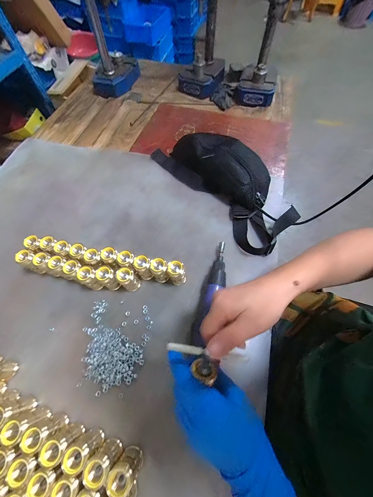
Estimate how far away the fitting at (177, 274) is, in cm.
39.3
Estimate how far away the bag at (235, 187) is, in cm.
49.3
